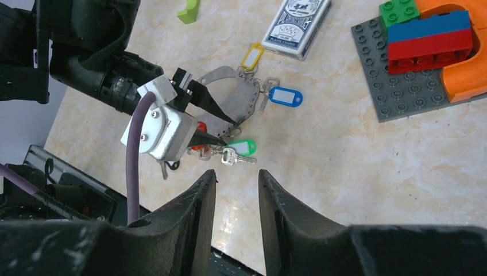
Which lateral direction in the image, right or left, should the card box at (295, 23) be shifted to align with the gripper? Return JSON. -> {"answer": "left"}
Going from the yellow tag at (251, 56) to the card box at (295, 23), what are the camera-frame left/right, up/down and forward/back distances? (in centimetres) Roughly is fine. Count right and up and forward as positive. Return JSON. -> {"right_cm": 6, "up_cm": 3, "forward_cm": -4}
